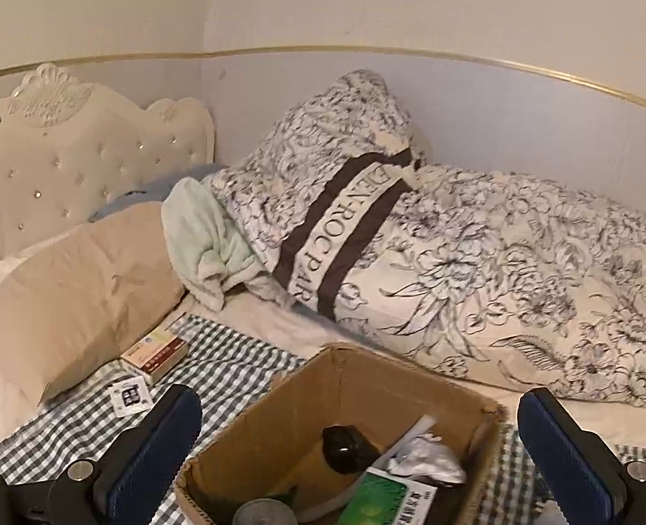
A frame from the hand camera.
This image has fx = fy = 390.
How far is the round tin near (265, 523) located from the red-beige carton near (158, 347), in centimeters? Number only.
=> 39.9
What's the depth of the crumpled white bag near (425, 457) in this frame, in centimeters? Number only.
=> 33.9
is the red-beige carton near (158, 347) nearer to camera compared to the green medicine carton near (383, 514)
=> no
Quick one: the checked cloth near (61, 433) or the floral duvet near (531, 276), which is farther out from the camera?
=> floral duvet
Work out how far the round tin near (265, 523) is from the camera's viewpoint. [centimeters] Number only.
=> 29.1
